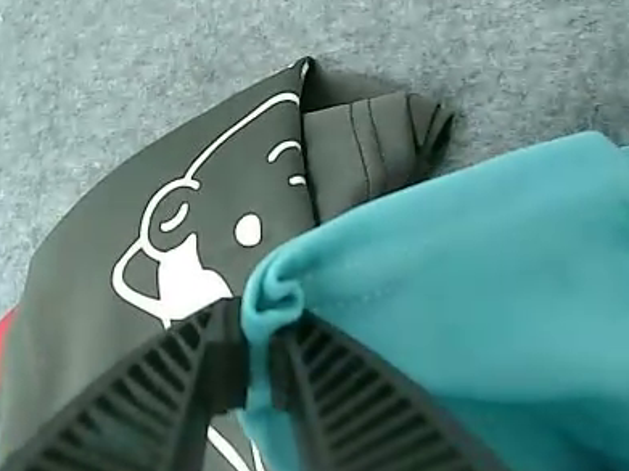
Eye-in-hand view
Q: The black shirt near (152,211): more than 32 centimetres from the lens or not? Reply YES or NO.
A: NO
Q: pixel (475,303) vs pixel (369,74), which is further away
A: pixel (369,74)
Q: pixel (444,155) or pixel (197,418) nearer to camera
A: pixel (197,418)
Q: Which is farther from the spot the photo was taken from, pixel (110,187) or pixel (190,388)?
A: pixel (110,187)
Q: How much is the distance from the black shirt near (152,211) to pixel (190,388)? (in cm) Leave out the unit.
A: 14.6
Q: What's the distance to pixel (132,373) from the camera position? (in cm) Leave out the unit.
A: 10.9
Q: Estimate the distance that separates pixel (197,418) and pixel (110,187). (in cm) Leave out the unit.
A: 16.8
